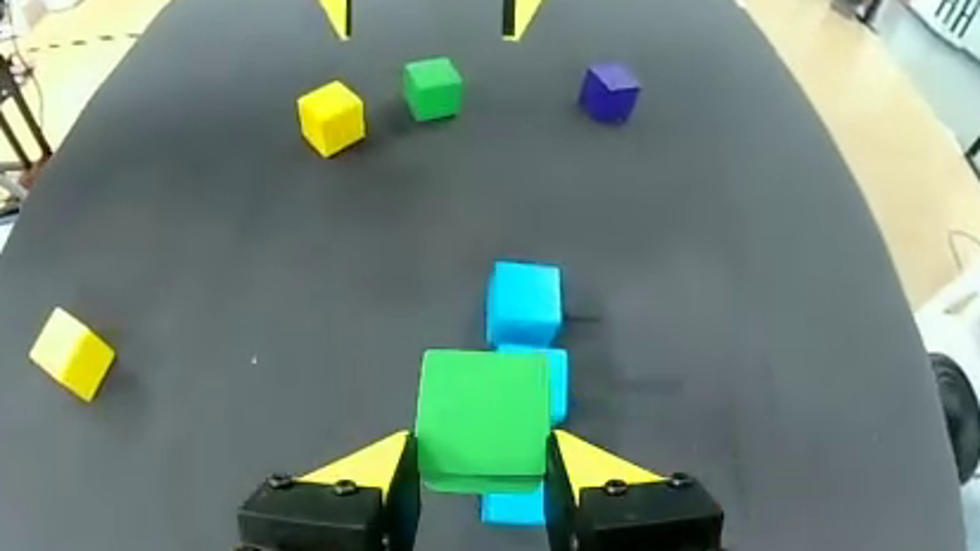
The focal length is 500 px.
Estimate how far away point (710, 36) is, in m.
0.475
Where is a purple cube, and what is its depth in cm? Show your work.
Position in the image: (606, 91)
Opposite edges: (581, 87), (637, 100)
Apparent size = sqrt((637 - 581)**2 + (100 - 87)**2) = 57 px
Real size ~ 4.1 cm
Depth = focal length * real size / apparent size = 500 * 4.1 / 57 = 36.0 cm
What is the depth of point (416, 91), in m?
0.307
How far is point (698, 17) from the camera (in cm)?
49.9
